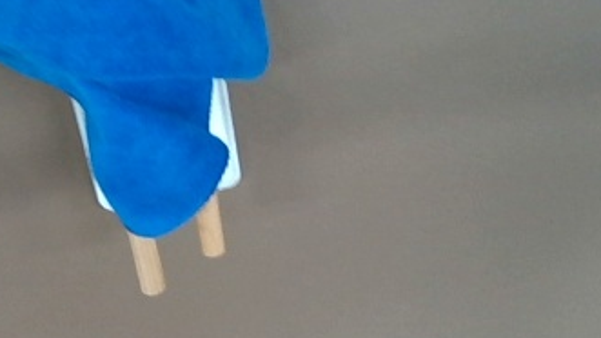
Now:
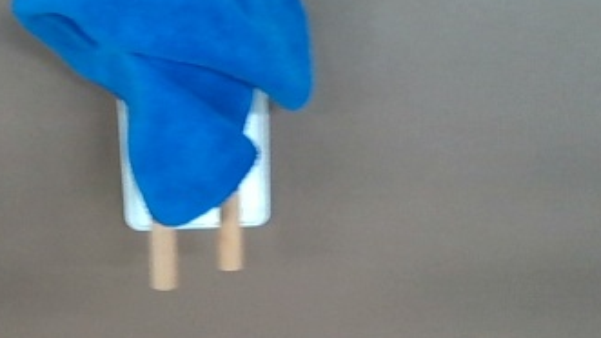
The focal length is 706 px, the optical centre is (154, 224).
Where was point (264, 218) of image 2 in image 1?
[236, 179]
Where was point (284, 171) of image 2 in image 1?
[249, 127]
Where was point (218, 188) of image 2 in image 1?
[194, 197]
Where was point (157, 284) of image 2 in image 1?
[145, 289]
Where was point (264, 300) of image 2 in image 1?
[247, 252]
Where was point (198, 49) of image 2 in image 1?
[151, 64]
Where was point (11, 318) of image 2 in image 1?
[2, 312]
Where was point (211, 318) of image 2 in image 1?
[198, 277]
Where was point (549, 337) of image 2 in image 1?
[524, 237]
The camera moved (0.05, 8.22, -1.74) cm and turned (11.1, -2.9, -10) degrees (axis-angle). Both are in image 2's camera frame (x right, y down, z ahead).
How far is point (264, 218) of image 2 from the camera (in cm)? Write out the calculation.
In image 1: (236, 179)
Lens distortion: small
With the camera's turn undone = (236, 179) rotated by (-11.1, 2.9, 10) degrees = (268, 334)
Parallax in y = 334 − 218 = 116 px
Pixels from centre = 334 − 224 = 110 px
Depth = (focal length × move down − pixels from centre × move ahead) ÷ parallax = (706 × 8.22 − 110 × (-1.74)) ÷ 116 = (5803.32 − (-191.4)) ÷ 116 = 5994.72 ÷ 116 = 51.7 cm
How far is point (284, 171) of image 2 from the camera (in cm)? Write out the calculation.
In image 1: (249, 127)
Lens distortion: small
With the camera's turn undone = (249, 127) rotated by (-11.1, 2.9, 10) degrees = (289, 285)
Parallax in y = 285 − 171 = 114 px
Pixels from centre = 285 − 224 = 61 px
Depth = (focal length × move down − pixels from centre × move ahead) ÷ parallax = (706 × 8.22 − 61 × (-1.74)) ÷ 114 = (5803.32 − (-106.14)) ÷ 114 = 5909.46 ÷ 114 = 51.8 cm
